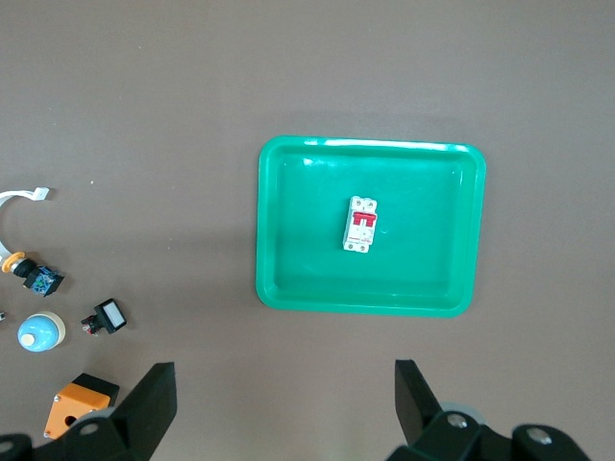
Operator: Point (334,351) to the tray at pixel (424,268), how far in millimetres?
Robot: My estimate is 200 mm.
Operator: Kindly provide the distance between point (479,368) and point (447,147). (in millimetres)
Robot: 364 mm
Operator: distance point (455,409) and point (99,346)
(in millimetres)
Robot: Roughly 609 mm in a straight line.
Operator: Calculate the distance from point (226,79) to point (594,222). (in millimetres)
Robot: Roughly 607 mm in a straight line.
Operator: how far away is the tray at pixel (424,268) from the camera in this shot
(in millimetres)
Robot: That's 590 mm.
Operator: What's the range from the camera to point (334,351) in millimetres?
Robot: Maybe 613 mm.
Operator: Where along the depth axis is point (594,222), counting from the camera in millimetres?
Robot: Approximately 571 mm.
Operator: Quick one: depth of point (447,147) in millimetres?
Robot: It's roughly 544 mm from the lens.
